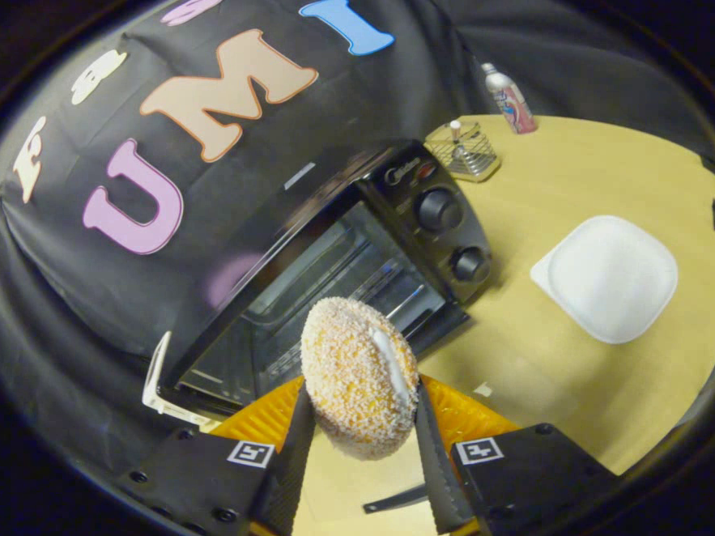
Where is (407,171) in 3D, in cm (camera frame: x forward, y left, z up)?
(16.3, -3.3, 7.4)

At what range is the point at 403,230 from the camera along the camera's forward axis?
182mm

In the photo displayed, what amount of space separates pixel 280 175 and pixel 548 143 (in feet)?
1.86

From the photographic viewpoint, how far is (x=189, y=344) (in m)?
0.19

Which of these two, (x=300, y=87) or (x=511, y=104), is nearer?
(x=511, y=104)

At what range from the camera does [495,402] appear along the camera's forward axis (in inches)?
6.72

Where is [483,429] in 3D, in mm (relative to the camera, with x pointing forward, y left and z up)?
(74, -47, -70)

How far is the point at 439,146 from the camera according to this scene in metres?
0.40

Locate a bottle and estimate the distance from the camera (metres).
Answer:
(508,100), 0.341 metres

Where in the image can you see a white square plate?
(605, 277)

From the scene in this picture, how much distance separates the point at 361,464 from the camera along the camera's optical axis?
191 millimetres

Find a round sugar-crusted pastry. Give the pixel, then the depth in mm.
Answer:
(358,375), 106 mm

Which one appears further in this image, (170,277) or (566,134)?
(170,277)

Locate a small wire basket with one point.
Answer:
(462, 151)

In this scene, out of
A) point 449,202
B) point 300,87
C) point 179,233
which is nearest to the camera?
point 449,202

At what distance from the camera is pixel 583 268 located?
185 mm

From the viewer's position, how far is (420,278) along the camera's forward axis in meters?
0.22

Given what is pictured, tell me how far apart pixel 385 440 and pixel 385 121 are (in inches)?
27.80

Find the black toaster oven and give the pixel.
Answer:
(360, 249)

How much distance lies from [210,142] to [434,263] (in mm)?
566

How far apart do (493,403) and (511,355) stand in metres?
0.05

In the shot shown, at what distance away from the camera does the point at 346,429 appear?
3.85 inches
